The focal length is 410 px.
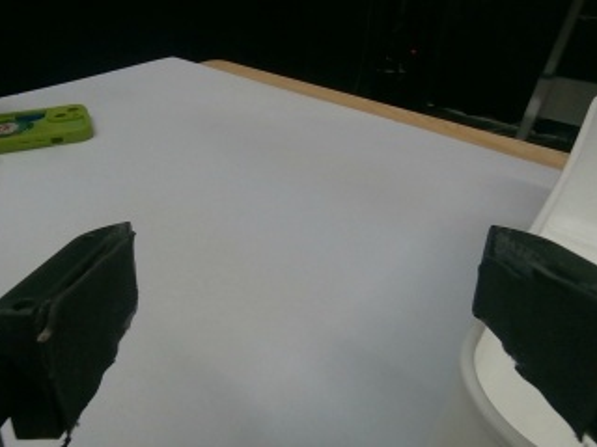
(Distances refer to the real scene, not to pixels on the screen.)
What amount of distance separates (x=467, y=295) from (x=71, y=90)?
1.678 ft

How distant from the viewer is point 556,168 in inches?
15.96

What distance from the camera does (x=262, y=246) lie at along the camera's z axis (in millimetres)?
273

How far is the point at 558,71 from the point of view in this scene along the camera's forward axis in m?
1.522

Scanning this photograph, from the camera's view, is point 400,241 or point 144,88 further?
point 144,88

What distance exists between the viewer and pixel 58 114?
0.405 meters

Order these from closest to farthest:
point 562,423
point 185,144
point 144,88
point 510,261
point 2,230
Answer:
1. point 510,261
2. point 562,423
3. point 2,230
4. point 185,144
5. point 144,88

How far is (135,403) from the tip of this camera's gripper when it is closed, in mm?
126

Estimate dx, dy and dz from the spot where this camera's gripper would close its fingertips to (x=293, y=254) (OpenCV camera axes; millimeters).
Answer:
(-3, 14, 157)

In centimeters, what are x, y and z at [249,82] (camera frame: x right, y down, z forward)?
(-6.9, -19.3, 55.1)

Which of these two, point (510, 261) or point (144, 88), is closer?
point (510, 261)

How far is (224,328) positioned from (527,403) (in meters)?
0.147

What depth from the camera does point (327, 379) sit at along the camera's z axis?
0.198 metres

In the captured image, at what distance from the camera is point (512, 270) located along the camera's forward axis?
0.279 ft

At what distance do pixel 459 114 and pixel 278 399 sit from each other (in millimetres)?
2118

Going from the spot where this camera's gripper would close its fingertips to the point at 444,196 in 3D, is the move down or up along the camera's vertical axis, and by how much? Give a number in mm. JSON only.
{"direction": "up", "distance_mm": 28}

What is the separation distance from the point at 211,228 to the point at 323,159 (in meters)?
0.142

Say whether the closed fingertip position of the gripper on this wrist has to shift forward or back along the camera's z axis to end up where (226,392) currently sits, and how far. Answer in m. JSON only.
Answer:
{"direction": "forward", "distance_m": 0.075}

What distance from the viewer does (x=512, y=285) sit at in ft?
0.279

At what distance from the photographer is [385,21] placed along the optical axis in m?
1.557

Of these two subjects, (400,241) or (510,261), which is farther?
(400,241)

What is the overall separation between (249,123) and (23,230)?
9.71 inches

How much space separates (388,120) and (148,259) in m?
0.325

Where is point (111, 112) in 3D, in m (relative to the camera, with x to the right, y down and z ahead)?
(-0.214, -0.127, 0.445)

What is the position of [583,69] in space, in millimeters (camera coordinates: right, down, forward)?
(1018, -554, 1540)

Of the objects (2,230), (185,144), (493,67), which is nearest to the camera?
(2,230)

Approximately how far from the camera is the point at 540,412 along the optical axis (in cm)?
18.9
